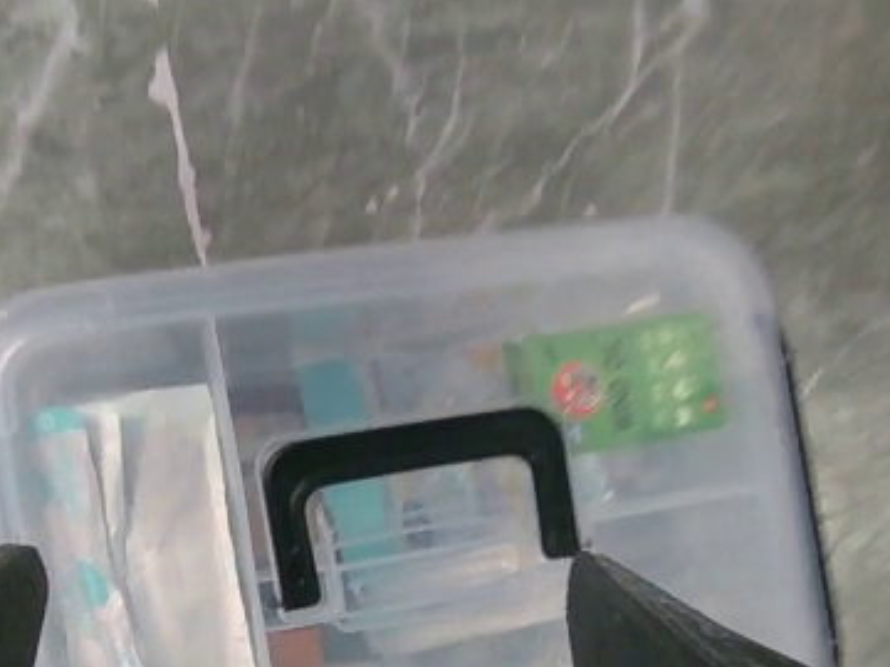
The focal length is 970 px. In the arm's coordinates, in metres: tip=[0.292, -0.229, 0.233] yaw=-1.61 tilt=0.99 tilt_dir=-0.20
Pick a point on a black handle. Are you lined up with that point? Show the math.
Black handle: pixel (320, 463)
Spot straight below the gripper: (266, 572)
Error right in the image ≈ 0.012 m
Error up in the image ≈ 0.026 m
Image right, in the arm's axes = (cos(yaw), sin(yaw)) = (cos(-1.61), sin(-1.61)) = (-0.039, -0.999)
Image up, in the arm's axes = (-sin(yaw), cos(yaw)) = (0.999, -0.039)
Move = error right × image right + error up × image up = 0.012 × (-0.039, -0.999) + 0.026 × (0.999, -0.039) = (0.026, -0.013) m
Target = tip + move = (0.292, -0.229) + (0.026, -0.013) = (0.318, -0.242) m
Length of the move = √(0.026² + (-0.013)²) = 0.029 m
Lined up (within 0.02 m)? 0.029 ≥ 0.02, so no
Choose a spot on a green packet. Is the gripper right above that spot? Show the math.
Green packet: pixel (621, 384)
Spot straight below the gripper: (266, 572)
Error right in the image ≈ 0.096 m
Error up in the image ≈ 0.050 m
Image right, in the arm's axes = (cos(yaw), sin(yaw)) = (cos(-1.61), sin(-1.61)) = (-0.039, -0.999)
Image up, in the arm's axes = (-sin(yaw), cos(yaw)) = (0.999, -0.039)
Move = error right × image right + error up × image up = 0.096 × (-0.039, -0.999) + 0.050 × (0.999, -0.039) = (0.046, -0.098) m
Target = tip + move = (0.292, -0.229) + (0.046, -0.098) = (0.338, -0.327) m
Length of the move = √(0.046² + (-0.098)²) = 0.108 m
Lined up (within 0.02 m)? 0.108 ≥ 0.02, so no
